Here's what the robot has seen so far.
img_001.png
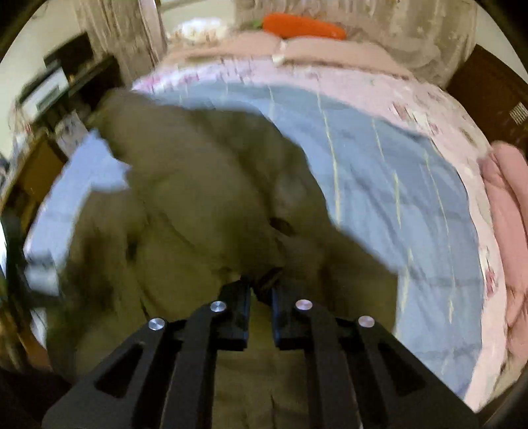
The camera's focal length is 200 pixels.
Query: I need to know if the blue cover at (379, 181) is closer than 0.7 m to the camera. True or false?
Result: True.
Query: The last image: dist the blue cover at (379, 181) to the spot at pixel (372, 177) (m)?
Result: 0.019 m.
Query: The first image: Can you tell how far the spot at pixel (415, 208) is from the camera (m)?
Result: 0.346 m.
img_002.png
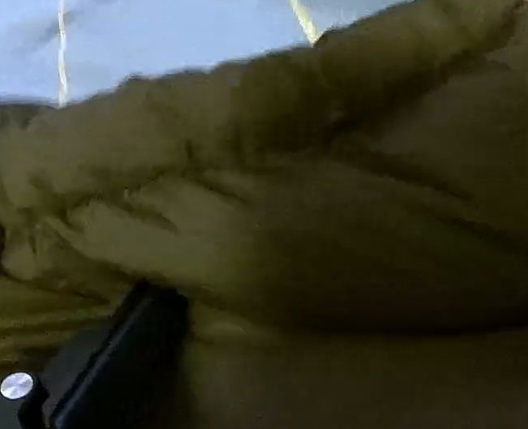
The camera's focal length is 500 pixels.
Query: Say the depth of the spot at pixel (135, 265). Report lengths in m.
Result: 0.116 m.
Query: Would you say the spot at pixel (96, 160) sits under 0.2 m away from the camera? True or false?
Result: True.
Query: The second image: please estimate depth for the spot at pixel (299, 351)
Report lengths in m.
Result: 0.120 m.
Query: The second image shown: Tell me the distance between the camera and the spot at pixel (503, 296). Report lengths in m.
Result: 0.105 m.
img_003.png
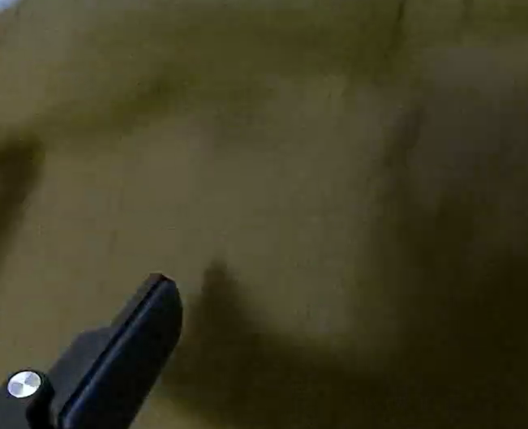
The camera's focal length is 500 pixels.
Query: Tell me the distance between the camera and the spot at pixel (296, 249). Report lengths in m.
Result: 0.136 m.
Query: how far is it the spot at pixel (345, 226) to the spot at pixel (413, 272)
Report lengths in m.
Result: 0.022 m.
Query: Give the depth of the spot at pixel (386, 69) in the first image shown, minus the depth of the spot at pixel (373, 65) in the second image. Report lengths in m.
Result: 0.583 m.
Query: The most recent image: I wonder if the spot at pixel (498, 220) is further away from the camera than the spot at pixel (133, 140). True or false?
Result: False.
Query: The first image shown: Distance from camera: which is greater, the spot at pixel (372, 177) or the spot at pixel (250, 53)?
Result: The spot at pixel (250, 53).
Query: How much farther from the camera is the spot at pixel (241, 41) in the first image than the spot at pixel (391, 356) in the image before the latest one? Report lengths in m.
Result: 0.648 m.
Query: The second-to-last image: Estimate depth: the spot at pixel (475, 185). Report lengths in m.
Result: 0.102 m.
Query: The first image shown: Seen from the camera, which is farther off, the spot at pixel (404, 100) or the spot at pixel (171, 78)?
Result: The spot at pixel (171, 78).
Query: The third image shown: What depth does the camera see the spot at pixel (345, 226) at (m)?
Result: 0.135 m.
